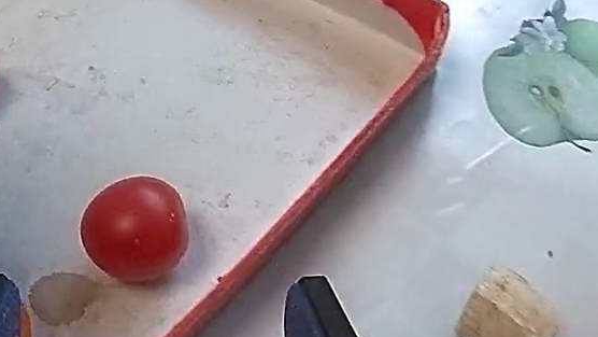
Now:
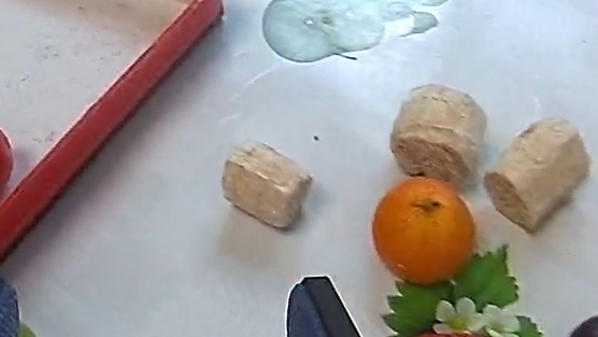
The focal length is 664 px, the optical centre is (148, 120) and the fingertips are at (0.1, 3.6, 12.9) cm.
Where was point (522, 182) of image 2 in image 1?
out of view
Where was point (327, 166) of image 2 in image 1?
[564, 295]
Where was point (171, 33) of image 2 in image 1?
[399, 91]
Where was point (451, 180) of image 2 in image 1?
out of view
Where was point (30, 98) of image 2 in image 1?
[199, 139]
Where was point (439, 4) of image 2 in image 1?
out of view
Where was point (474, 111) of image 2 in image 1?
out of view
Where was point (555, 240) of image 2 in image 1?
out of view
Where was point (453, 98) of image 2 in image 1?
out of view
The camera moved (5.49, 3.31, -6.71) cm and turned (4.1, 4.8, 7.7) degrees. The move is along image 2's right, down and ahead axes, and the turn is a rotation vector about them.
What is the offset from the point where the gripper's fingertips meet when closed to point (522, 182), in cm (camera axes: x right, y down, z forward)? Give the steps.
In image 1: out of view, so can't triangulate
Depth by eye ≈ 19.8 cm
Right of the camera ≈ 12.6 cm
Down from the camera ≈ 2.1 cm
From the fingertips = (right, down, depth) − fingertips = (12.6, 2.1, 19.8) − (0.1, 3.6, 12.9) = (12.5, -1.5, 6.9) cm
Between the fingers? no
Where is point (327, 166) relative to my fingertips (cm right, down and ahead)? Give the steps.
In image 1: (564, 295)
Lens distortion: too large to triangulate
Depth by eye ≈ 25.0 cm
Right of the camera ≈ 6.9 cm
Down from the camera ≈ 1.8 cm
From the fingertips = (right, down, depth) − fingertips = (6.9, 1.8, 25.0) − (0.1, 3.6, 12.9) = (6.8, -1.8, 12.1) cm
Between the fingers? no
